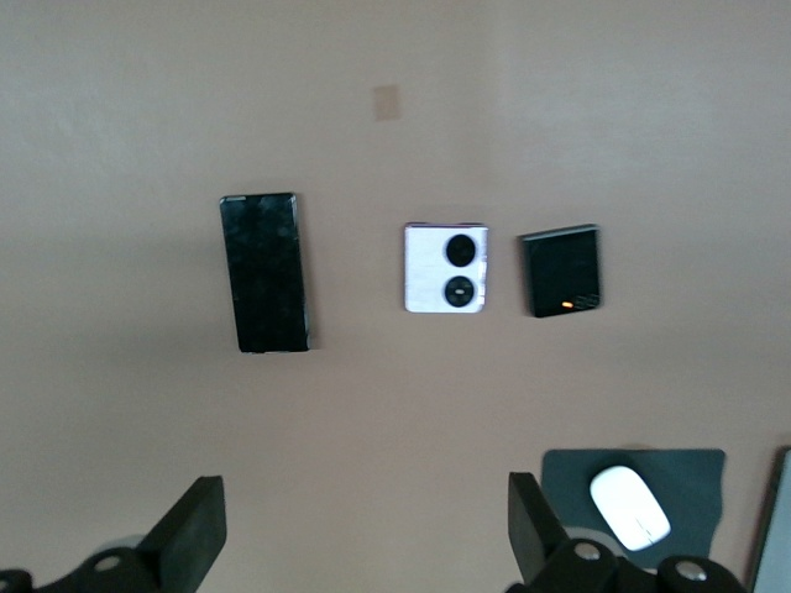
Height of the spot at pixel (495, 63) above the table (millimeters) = 0
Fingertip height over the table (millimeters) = 321
